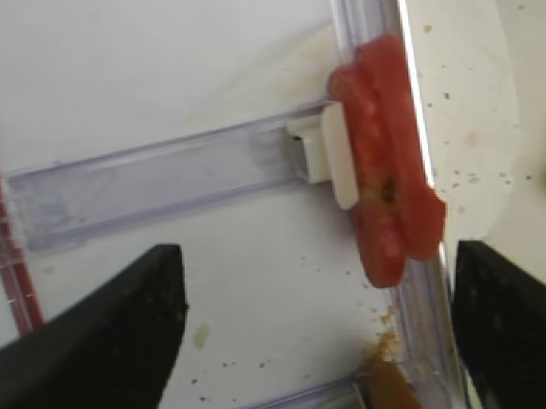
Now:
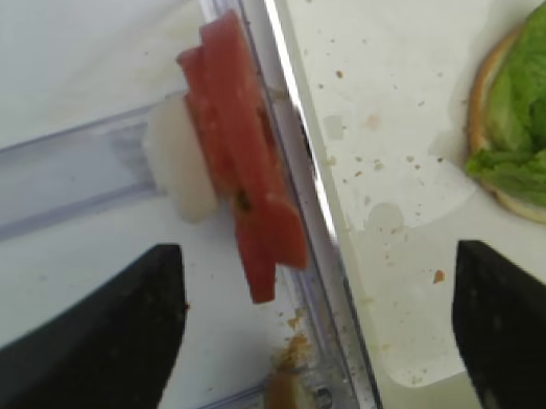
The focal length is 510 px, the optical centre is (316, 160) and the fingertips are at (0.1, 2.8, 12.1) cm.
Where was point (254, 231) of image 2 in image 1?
[394, 220]
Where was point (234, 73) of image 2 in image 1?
[402, 82]
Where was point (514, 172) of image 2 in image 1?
out of view
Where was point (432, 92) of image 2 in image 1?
[526, 116]
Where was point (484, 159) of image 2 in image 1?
out of view
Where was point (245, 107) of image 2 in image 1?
[409, 111]
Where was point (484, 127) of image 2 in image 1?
out of view
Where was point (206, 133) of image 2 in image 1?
[364, 133]
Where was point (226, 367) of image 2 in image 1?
[322, 356]
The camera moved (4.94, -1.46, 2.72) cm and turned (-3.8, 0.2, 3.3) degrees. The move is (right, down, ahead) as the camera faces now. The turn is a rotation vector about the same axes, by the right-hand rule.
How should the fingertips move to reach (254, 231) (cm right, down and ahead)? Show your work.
In image 1: (394, 220)
Lens distortion: small
Corrected for the turn = (394, 220) rotated by (3.8, -0.2, -3.3) degrees = (394, 181)
Disparity in x = 394 - 254 = 140 px
Pixels from centre = 394 - 316 = 78 px
Depth = (focal length * move right - pixels from centre * move ahead) / disparity = (510 * 4.94 - 78 * 2.72) / 140 = (2519.4 - 212.16) / 140 = 2307.24 / 140 = 16.5 cm
Right of the camera = (x - centre x) * depth / focal length = (254 - 316) * 16.5 / 510 = -2.0 cm
Down from the camera = (y - centre y) * depth / focal length = (231 - 160) * 16.5 / 510 = 2.3 cm
Offset = (right, down, depth) - fingertips = (-2.0, 2.3, 16.5) - (0.1, 2.8, 12.1) = (-2.1, -0.5, 4.4) cm
Between the fingers? no
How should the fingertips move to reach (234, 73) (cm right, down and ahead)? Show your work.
In image 1: (402, 82)
Lens distortion: small
Corrected for the turn = (402, 82) rotated by (3.8, -0.2, -3.3) degrees = (396, 42)
Disparity in x = 396 - 234 = 162 px
Pixels from centre = 396 - 316 = 80 px
Depth = (focal length * move right - pixels from centre * move ahead) / disparity = (510 * 4.94 - 80 * 2.72) / 162 = (2519.4 - 217.6) / 162 = 2301.8 / 162 = 14.2 cm
Right of the camera = (x - centre x) * depth / focal length = (234 - 316) * 14.2 / 510 = -2.3 cm
Down from the camera = (y - centre y) * depth / focal length = (73 - 160) * 14.2 / 510 = -2.4 cm
Offset = (right, down, depth) - fingertips = (-2.3, -2.4, 14.2) - (0.1, 2.8, 12.1) = (-2.4, -5.2, 2.1) cm
Between the fingers? no
